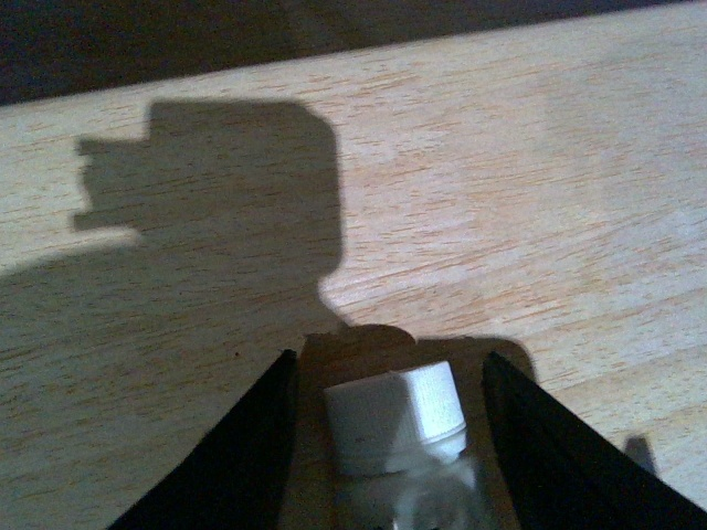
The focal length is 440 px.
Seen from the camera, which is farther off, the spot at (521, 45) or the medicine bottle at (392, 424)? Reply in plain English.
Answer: Of the two, the spot at (521, 45) and the medicine bottle at (392, 424), the farther is the spot at (521, 45).
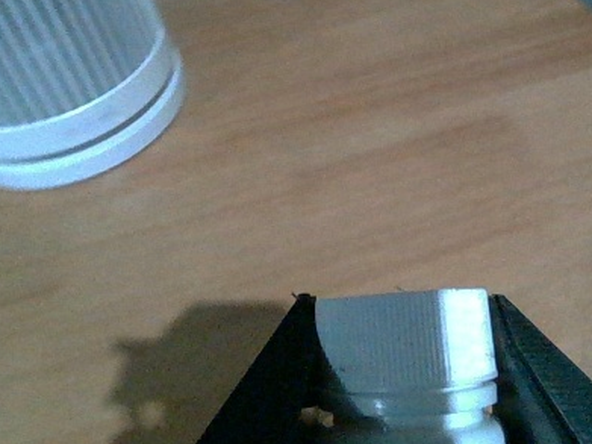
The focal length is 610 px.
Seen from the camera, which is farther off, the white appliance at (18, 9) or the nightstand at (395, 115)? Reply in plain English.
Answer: Of the two, the white appliance at (18, 9) and the nightstand at (395, 115), the farther is the nightstand.
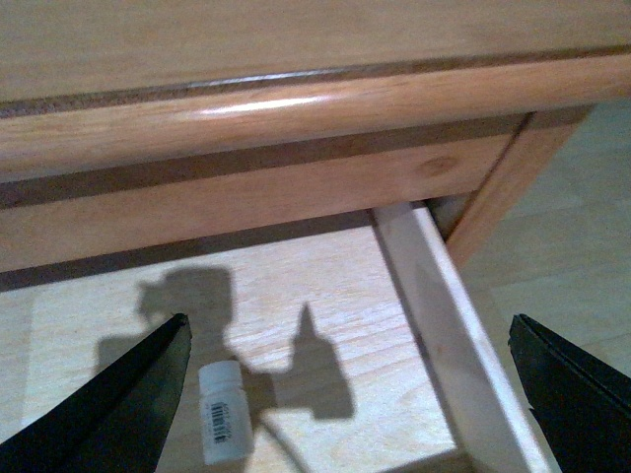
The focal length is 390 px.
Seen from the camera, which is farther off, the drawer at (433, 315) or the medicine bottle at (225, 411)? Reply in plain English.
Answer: Of the two, the drawer at (433, 315) and the medicine bottle at (225, 411), the farther is the drawer.
